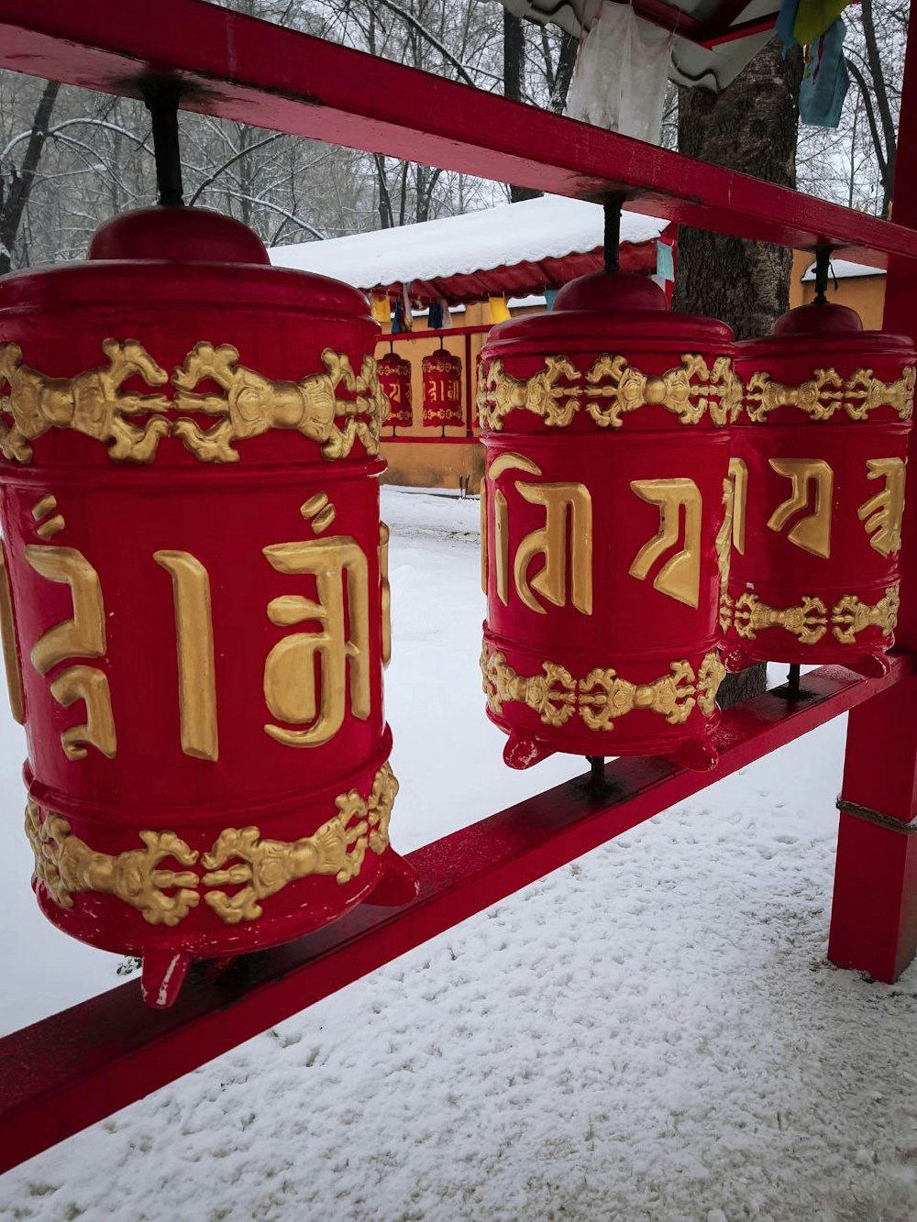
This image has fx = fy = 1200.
- In this picture, how far from the camera is the metal spindle rod near (165,137) in feet? Number only.
= 3.8
- Find the depth of the large red prayer wheel near (603,524). (in feet) Number only.
= 4.9
- Looking at this photo, is pixel (575,614) farther from the camera than pixel (377,82)? Return a boolean.
= true
- what is distance of pixel (771,426) to the camera
(in feet) Number only.
= 6.3
